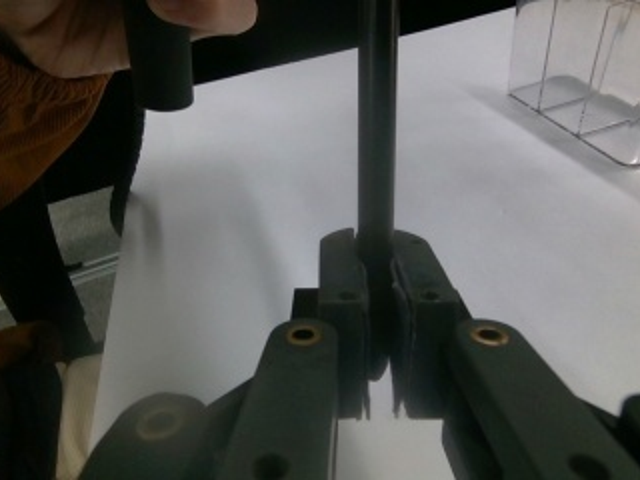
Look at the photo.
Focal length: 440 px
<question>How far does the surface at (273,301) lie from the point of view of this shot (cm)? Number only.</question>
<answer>21.9</answer>
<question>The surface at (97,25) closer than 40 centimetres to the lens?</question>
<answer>yes</answer>
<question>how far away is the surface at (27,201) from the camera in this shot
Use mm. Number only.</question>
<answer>389</answer>
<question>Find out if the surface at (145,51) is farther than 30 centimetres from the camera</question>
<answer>no</answer>
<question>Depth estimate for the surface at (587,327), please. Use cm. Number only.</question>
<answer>17.7</answer>
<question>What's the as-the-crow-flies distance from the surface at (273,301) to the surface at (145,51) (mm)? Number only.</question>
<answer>123</answer>
